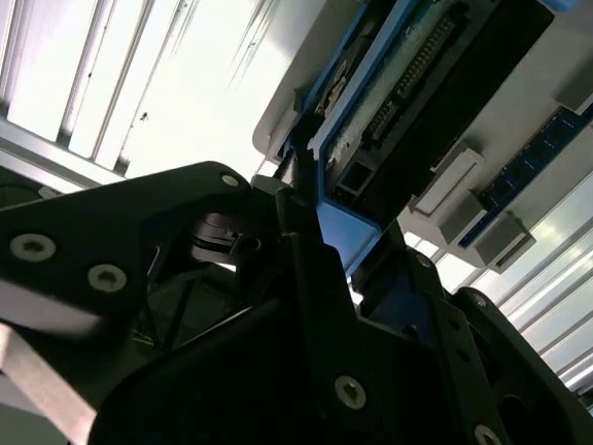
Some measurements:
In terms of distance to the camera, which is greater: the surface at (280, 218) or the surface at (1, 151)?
My answer is the surface at (1, 151).
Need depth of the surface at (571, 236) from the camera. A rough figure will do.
I'd estimate 12 inches.
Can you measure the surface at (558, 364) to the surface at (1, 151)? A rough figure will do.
Just about 20 inches.
